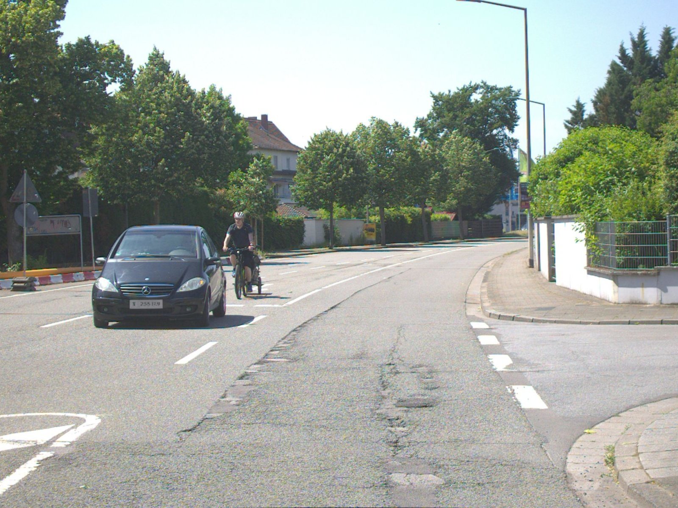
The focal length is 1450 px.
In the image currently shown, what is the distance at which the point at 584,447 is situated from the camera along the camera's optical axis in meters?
10.3

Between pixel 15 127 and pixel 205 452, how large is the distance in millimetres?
40750

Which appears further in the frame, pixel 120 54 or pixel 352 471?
pixel 120 54

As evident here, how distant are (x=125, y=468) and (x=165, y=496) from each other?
1044 millimetres

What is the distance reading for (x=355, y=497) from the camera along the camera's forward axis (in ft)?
27.5

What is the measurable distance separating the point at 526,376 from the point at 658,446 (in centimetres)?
466

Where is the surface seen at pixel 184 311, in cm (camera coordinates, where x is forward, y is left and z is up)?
(2188, 232, -86)

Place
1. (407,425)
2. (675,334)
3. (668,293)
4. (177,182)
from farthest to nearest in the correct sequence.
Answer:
(177,182)
(668,293)
(675,334)
(407,425)

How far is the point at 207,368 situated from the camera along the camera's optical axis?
15827 mm

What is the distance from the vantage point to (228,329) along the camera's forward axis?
21.6 meters

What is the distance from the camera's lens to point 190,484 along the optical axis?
882 centimetres

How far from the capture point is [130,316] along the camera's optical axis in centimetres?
2189

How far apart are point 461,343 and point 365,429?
7361 millimetres

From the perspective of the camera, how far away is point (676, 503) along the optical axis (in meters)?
8.01

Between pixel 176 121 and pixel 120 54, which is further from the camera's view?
pixel 176 121

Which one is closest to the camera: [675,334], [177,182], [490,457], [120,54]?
[490,457]

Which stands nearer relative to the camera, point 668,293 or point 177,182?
point 668,293

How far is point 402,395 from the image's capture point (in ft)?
43.1

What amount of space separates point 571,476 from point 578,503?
94 centimetres

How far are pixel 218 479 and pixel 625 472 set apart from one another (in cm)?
262

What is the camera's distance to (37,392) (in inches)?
539

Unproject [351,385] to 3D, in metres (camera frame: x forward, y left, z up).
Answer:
(13.95, -0.12, -1.26)

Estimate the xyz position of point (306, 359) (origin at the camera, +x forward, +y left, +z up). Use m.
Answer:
(16.81, 0.38, -1.21)
